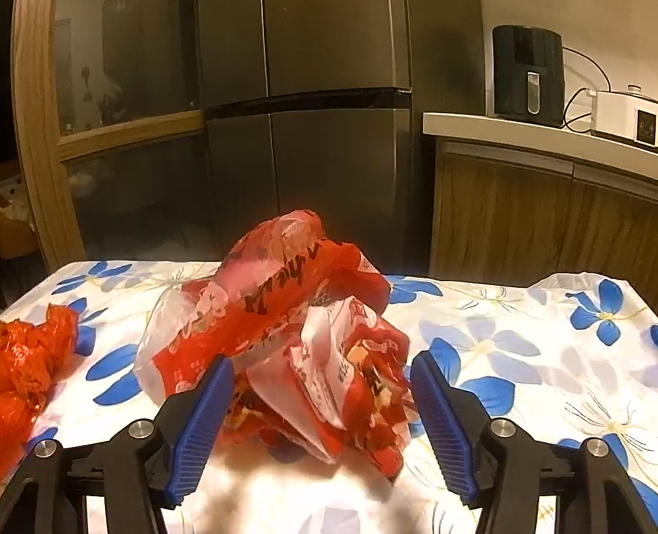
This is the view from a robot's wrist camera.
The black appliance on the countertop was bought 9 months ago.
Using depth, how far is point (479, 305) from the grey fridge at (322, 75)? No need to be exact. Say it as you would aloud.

sixty-three centimetres

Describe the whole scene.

Crumpled red and white plastic packaging sits on a table covered with a white cloth with blue flowers, between two black gripper fingers with blue ribbed pads. More orange-red plastic lies at the left edge. Behind the table are a dark grey refrigerator, a wood-framed glass door and a wooden cabinet with appliances on its countertop.

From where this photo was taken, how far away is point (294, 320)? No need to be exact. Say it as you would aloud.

fourteen centimetres

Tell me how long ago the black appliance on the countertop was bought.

9 months ago

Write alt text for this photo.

A two-fingered gripper faces crumpled red and white plastic packaging on a floral tablecloth in a kitchen.

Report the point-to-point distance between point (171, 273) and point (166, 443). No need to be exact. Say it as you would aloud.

thirty-three centimetres

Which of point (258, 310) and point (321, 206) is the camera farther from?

point (321, 206)

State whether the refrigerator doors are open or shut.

Shut

